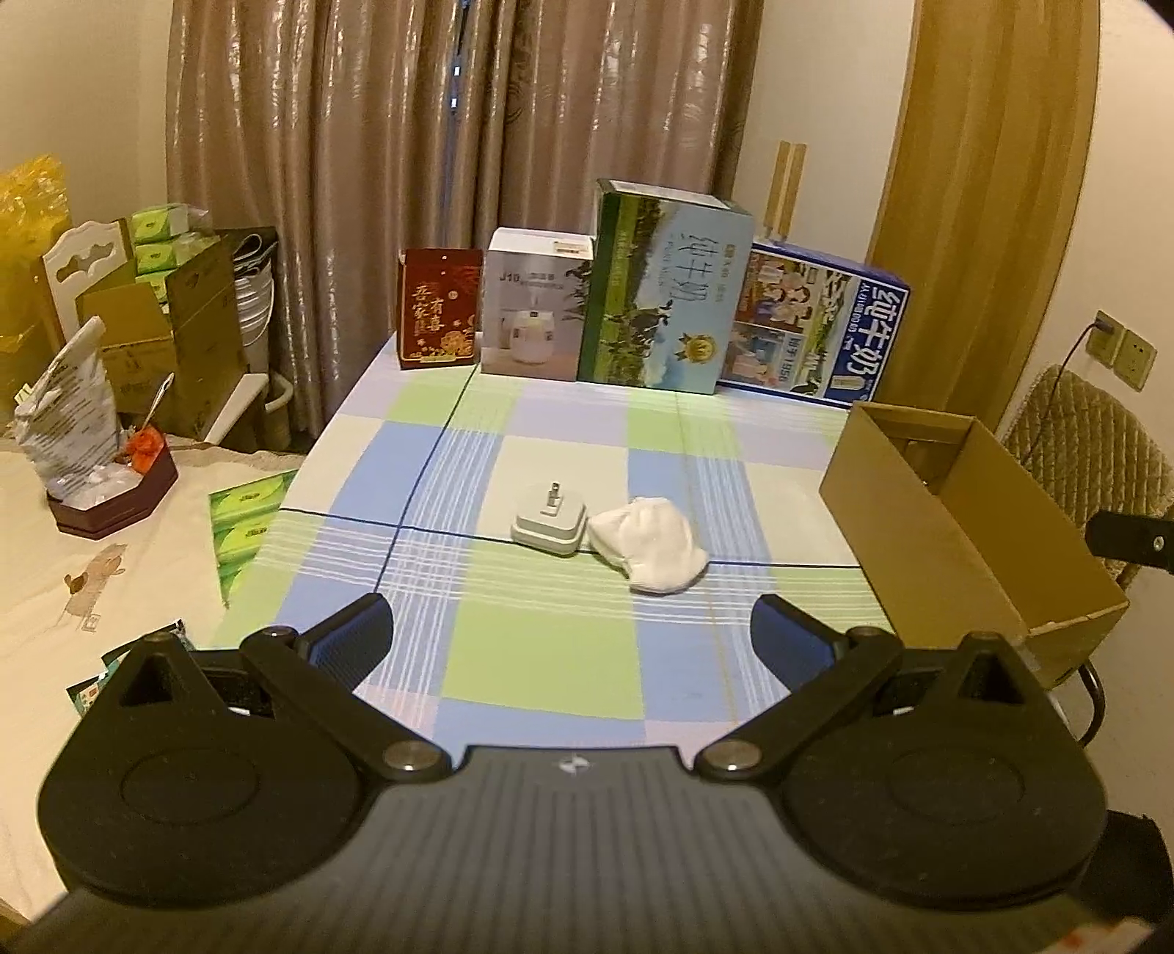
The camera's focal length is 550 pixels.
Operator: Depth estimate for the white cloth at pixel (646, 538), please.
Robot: Around 47.2 cm.
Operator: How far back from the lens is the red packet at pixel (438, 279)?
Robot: Around 66.5 cm.
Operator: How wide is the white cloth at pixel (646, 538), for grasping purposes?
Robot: Around 9.3 cm.
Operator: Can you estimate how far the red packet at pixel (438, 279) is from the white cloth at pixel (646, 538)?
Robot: Around 42.9 cm.
